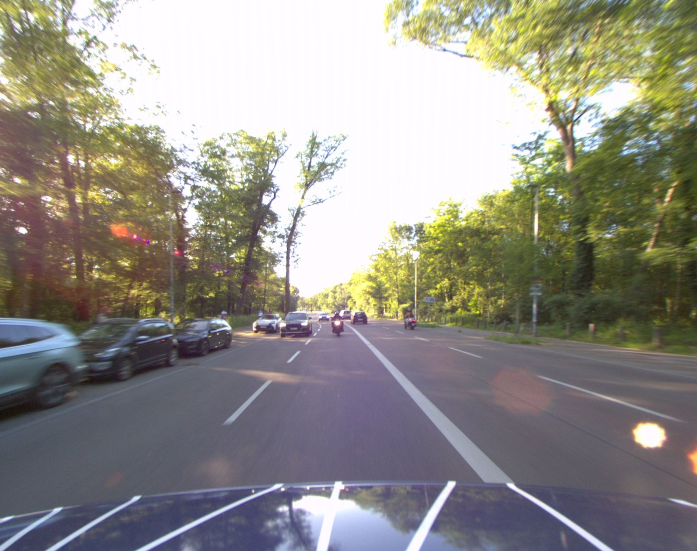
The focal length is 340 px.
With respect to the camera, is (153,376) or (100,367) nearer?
(100,367)

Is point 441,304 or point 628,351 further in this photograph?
point 441,304

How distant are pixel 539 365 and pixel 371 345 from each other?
7.39m

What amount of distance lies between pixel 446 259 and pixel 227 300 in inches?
1212

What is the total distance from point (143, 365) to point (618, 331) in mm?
19301

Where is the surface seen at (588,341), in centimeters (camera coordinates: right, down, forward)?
(1134, 315, 1597)

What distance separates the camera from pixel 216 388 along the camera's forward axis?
7.44 meters

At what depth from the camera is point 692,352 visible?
1188cm

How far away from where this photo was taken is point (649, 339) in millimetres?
13936

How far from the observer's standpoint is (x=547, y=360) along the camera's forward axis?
10.5m

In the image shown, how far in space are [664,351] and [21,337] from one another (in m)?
18.7

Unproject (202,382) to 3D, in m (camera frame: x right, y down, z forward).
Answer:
(-3.77, 2.73, 8.23)

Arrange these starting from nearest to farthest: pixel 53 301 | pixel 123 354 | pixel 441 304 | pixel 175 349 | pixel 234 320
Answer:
pixel 123 354 < pixel 175 349 < pixel 53 301 < pixel 234 320 < pixel 441 304

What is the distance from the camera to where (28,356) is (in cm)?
526

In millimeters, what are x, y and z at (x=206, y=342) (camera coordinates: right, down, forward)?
(-5704, 2682, 13014)

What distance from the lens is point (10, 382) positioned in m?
4.84

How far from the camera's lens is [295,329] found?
21014 millimetres

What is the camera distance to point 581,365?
9.69 meters

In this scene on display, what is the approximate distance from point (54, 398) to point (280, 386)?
4136mm

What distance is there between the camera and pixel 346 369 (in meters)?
9.29

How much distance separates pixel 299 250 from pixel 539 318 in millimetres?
28047

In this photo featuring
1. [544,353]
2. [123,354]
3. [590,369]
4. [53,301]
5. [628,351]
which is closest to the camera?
[123,354]
